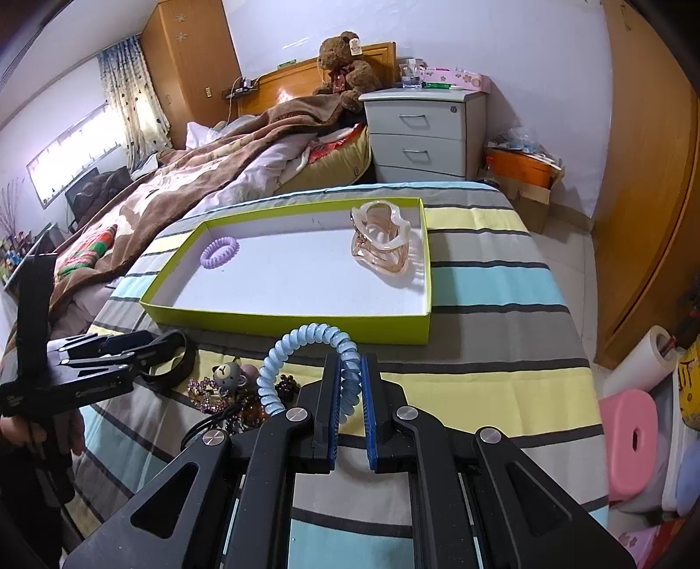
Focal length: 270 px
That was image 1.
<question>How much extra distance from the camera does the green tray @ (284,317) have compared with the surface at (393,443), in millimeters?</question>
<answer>108</answer>
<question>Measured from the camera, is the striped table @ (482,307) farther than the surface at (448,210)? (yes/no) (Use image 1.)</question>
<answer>no</answer>
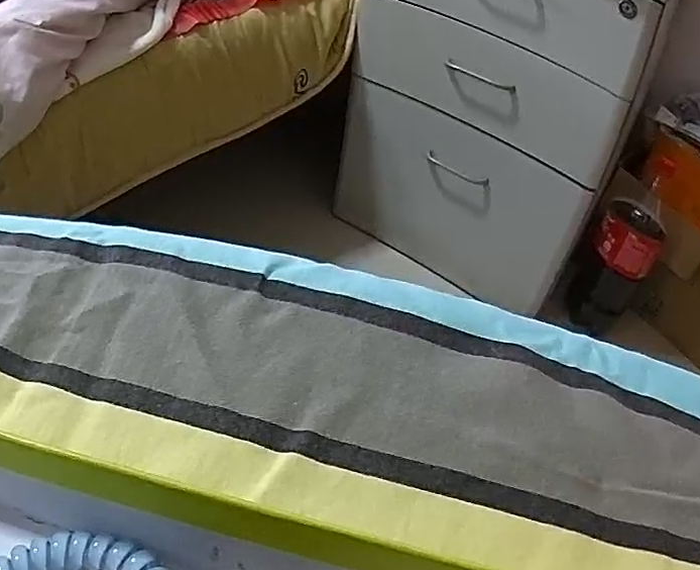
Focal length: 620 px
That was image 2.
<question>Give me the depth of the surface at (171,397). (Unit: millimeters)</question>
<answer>164</answer>
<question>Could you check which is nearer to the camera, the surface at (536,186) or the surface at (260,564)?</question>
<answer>surface at (260,564)</answer>
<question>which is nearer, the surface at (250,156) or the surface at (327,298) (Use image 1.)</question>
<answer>surface at (327,298)</answer>
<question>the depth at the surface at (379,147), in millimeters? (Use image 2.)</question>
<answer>960</answer>
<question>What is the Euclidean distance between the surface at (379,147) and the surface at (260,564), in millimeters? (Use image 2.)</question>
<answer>887</answer>
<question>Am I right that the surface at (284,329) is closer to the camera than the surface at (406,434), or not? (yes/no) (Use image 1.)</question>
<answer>no</answer>
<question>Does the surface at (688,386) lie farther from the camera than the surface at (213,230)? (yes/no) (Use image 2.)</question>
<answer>no</answer>
